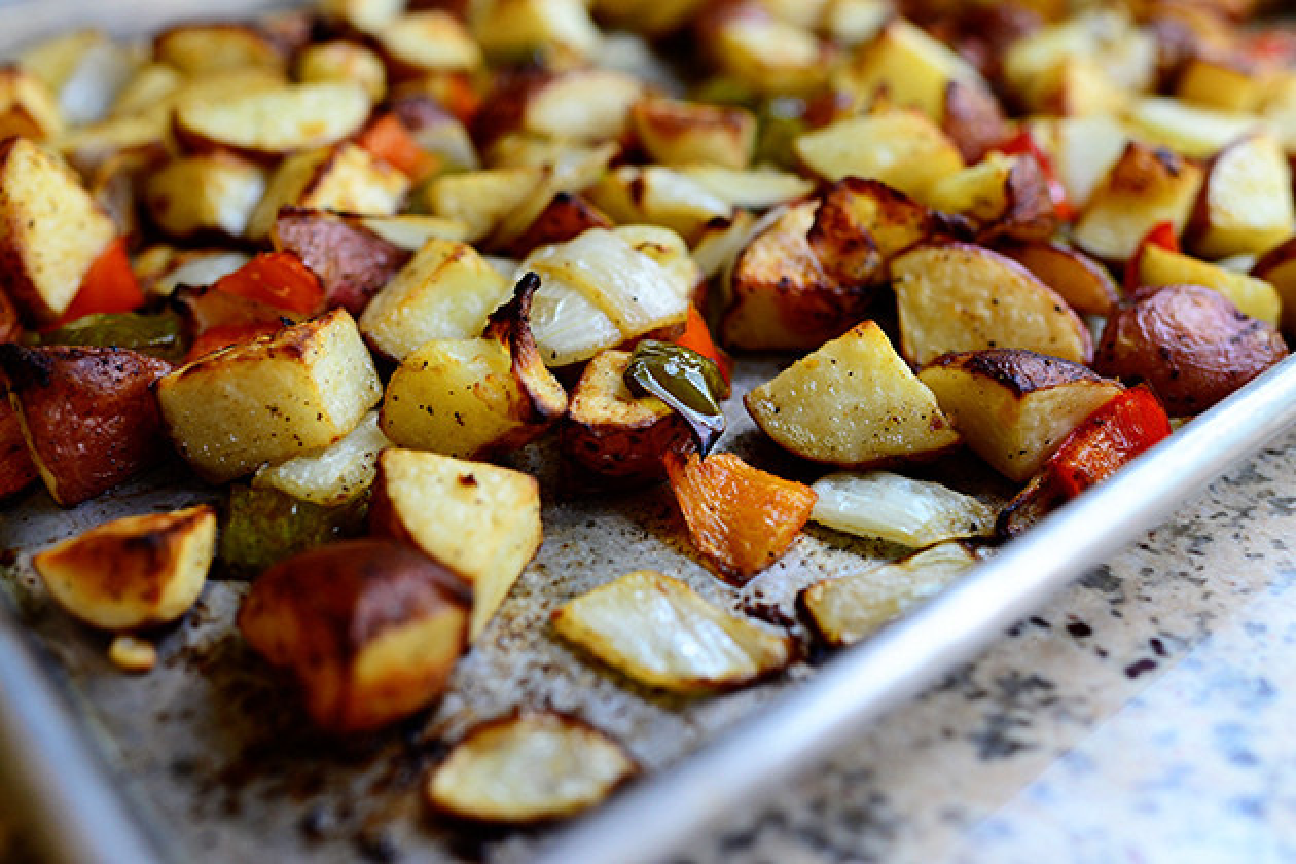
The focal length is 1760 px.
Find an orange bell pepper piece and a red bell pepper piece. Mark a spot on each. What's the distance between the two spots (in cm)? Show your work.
Orange bell pepper piece: pixel (737, 511), depth ≈ 25.4 cm
Red bell pepper piece: pixel (1107, 441), depth ≈ 25.9 cm
Difference in the image plane ≈ 5.6 cm
Depth difference = 25.9 - 25.4 = 0.5 cm
Distance = √(difference in the image plane² + depth difference²) = √(5.6² + 0.5²) = 5.6 cm
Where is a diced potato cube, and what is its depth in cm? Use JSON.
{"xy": [270, 398], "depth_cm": 25.2}
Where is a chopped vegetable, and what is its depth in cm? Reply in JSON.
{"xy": [669, 634], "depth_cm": 23.1}
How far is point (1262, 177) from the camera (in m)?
0.327
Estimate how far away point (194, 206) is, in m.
0.314
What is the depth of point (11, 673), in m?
0.209
